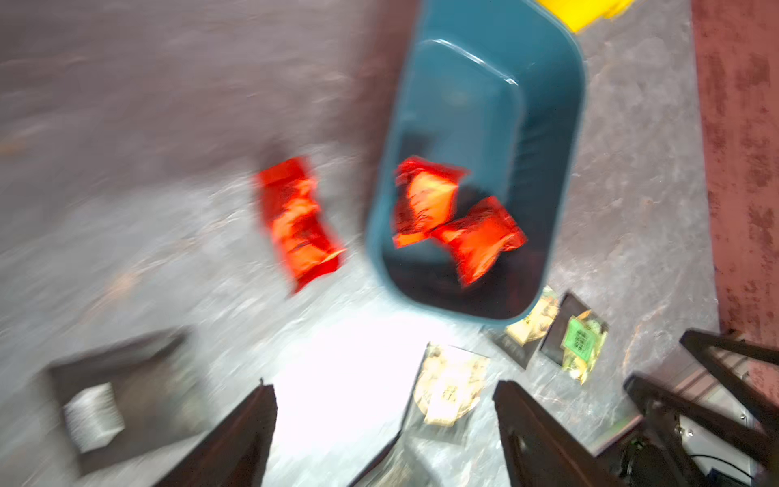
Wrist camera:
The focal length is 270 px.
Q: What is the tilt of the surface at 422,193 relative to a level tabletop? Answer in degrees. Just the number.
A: 37
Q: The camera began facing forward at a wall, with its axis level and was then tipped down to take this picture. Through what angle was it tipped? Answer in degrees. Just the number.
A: 70
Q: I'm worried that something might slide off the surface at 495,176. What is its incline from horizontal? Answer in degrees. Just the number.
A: 4
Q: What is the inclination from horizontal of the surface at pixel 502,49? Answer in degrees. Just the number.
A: 83
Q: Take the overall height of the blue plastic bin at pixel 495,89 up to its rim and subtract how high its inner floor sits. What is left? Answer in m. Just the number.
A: 0.063
